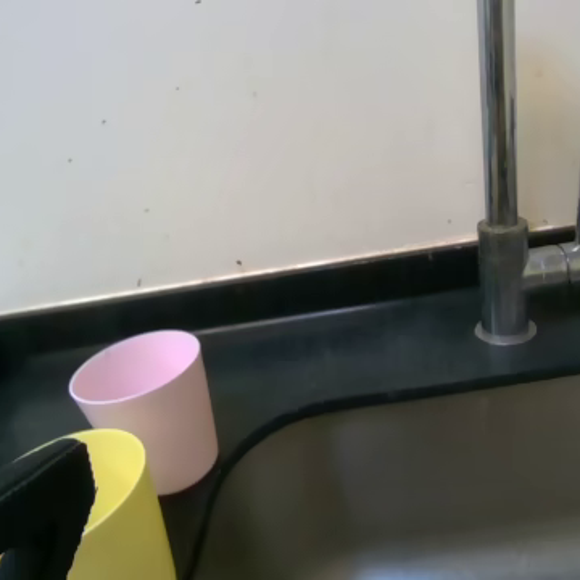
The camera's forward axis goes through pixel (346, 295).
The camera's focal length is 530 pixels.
Q: What is the position of the chrome tap expressed in the camera frame? Axes: x right, y down, z forward. Answer in centimetres.
A: (12.7, -1.8, 39.4)
